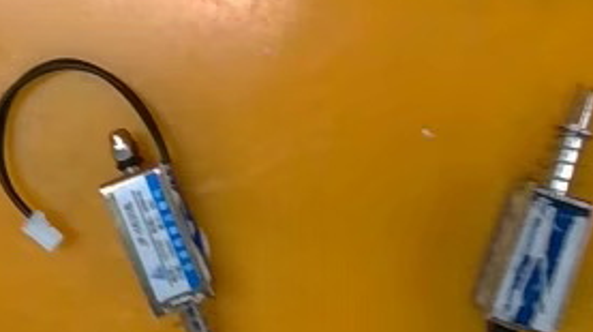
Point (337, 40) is 0.0 cm above the table.
